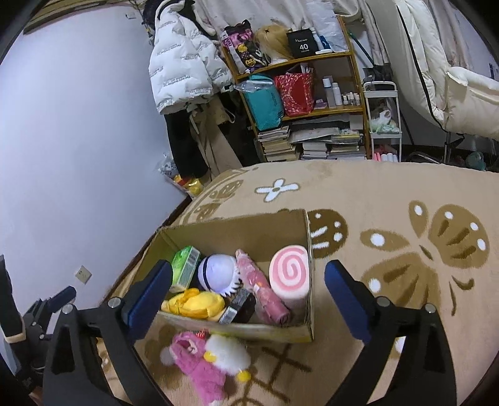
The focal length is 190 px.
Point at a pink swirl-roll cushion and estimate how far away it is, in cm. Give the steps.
Location: (290, 272)
Opposite edges: (268, 277), (309, 276)
Span in pixels = sqrt((309 - 268)**2 + (277 - 276)**2) = 41 px
Real span ~ 5.1 cm
Depth = focal length * real span / span in pixels = 190 * 5.1 / 41 = 23.6 cm
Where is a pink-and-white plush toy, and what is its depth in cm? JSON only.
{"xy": [203, 359], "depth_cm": 17.7}
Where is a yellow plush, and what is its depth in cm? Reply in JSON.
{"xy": [195, 303], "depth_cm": 24.0}
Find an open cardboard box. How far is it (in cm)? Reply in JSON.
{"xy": [237, 231], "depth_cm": 27.9}
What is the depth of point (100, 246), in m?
0.881
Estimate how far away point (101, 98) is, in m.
0.782
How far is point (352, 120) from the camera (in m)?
0.931
